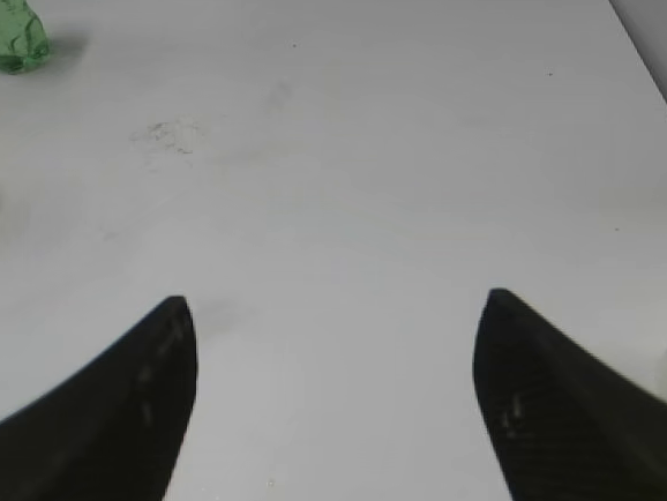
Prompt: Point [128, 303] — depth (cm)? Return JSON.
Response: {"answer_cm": 38.8}

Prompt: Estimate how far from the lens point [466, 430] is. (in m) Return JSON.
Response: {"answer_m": 0.331}

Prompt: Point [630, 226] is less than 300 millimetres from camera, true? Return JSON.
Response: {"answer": false}

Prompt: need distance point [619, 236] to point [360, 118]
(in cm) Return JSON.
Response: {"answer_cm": 22.0}

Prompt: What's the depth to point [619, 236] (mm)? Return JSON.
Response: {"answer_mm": 398}

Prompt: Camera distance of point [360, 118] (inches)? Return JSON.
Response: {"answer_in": 18.8}

